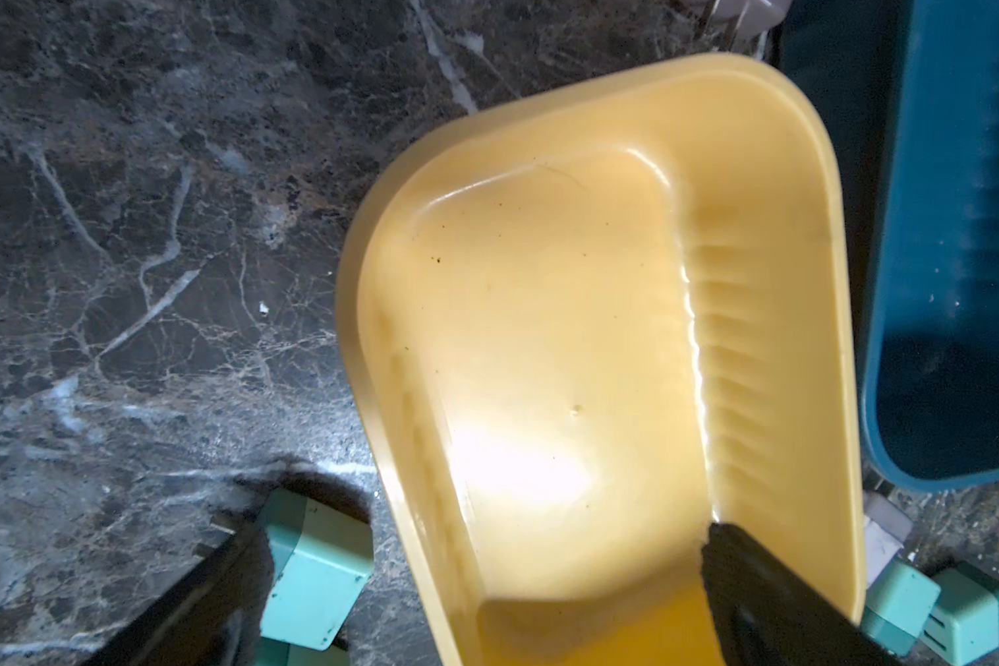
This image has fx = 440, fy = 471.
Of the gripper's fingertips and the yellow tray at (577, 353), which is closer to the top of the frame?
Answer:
the yellow tray at (577, 353)
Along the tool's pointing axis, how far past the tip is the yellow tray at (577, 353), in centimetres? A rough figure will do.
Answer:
~11 cm
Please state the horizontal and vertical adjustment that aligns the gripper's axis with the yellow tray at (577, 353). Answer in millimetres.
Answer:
right: 43 mm; down: 24 mm
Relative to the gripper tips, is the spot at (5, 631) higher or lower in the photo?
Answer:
lower
